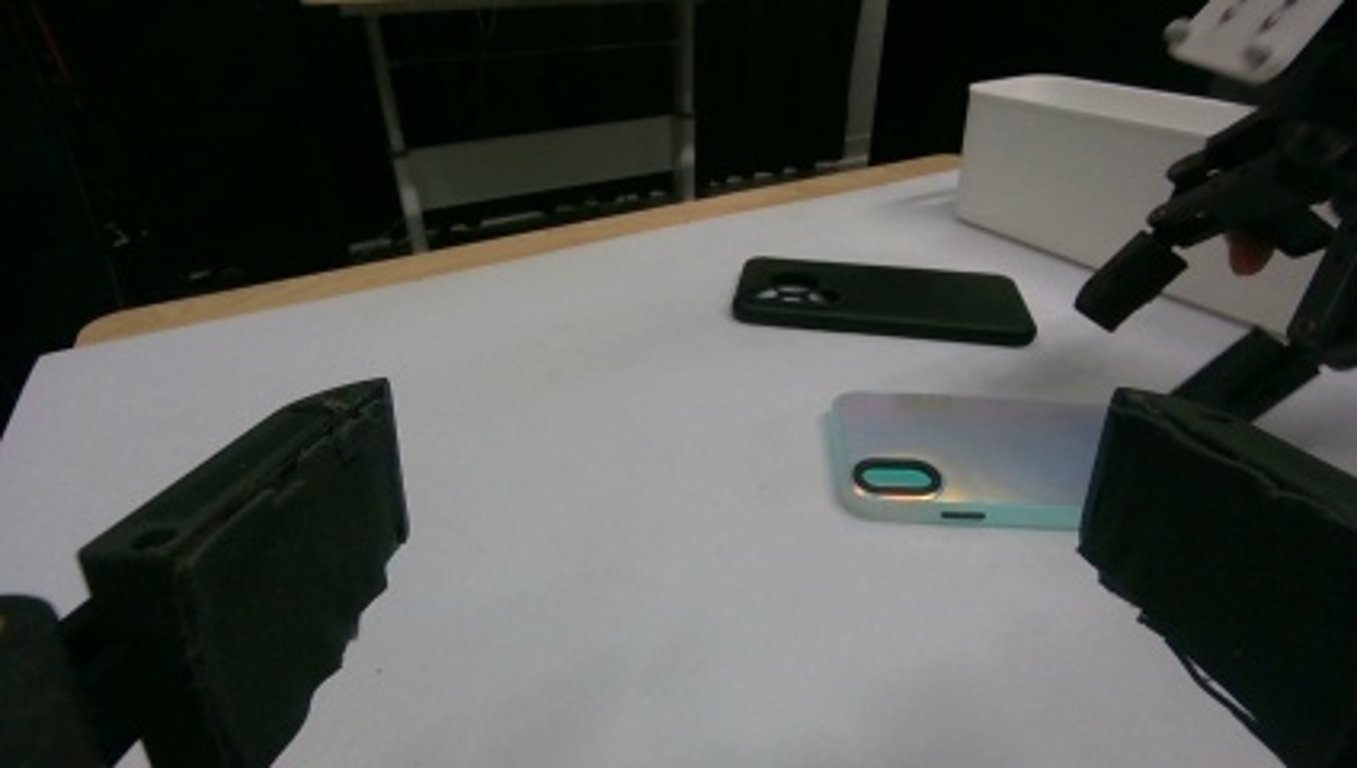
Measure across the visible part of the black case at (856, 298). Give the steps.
Physical size: about 16.1 cm
Opposite edges: (738, 290), (1028, 311)
Size in pixels = sqrt((1028 - 738)^2 + (311 - 290)^2) = 291 px
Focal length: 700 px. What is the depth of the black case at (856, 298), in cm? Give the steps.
Distance from the camera = focal length * physical size / size in pixels = 700 * 16.1 / 291 = 38.7 cm
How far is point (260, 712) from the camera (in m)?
0.06
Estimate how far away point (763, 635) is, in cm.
21.8
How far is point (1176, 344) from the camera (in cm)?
37.1
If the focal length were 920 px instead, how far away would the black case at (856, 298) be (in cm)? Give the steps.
Distance from the camera = focal length * physical size / size in pixels = 920 * 16.1 / 291 = 50.9 cm
